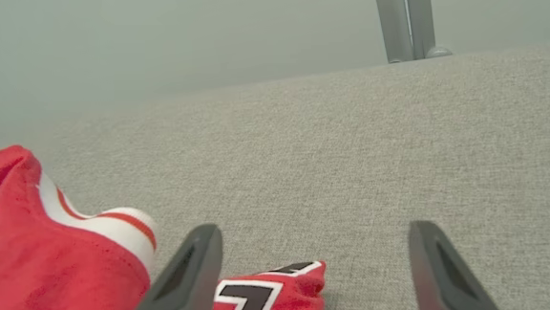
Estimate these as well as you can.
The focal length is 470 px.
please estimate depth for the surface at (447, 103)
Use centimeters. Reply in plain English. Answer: The depth of the surface at (447, 103) is 29.9 centimeters.
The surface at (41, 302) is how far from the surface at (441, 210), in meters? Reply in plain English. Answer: distance from the surface at (441, 210) to the surface at (41, 302) is roughly 0.169 meters
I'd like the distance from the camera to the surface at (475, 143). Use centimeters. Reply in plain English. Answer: The surface at (475, 143) lies at roughly 25.2 centimeters from the camera.
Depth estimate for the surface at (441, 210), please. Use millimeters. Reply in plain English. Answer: Relative to the camera, the surface at (441, 210) sits at a depth of 218 millimeters.
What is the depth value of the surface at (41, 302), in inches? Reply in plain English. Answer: Seen from the camera, the surface at (41, 302) lies at a depth of 5.8 inches.
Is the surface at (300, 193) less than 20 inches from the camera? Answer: yes
